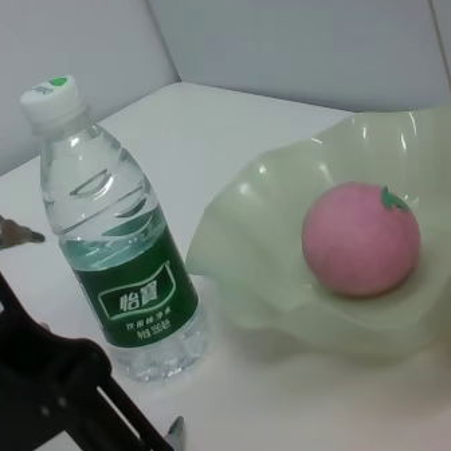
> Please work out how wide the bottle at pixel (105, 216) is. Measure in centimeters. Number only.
5.6
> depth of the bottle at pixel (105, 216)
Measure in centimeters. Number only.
41.8
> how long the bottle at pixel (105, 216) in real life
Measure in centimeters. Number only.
17.7
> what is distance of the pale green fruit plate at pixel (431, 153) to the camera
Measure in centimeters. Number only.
51.2
